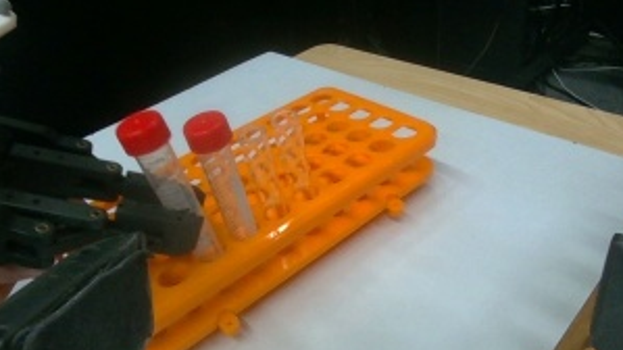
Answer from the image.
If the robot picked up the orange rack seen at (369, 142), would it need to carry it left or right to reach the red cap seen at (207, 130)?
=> left
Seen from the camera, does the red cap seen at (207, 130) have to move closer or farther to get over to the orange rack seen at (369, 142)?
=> farther
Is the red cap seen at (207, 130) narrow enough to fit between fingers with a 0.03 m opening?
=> yes
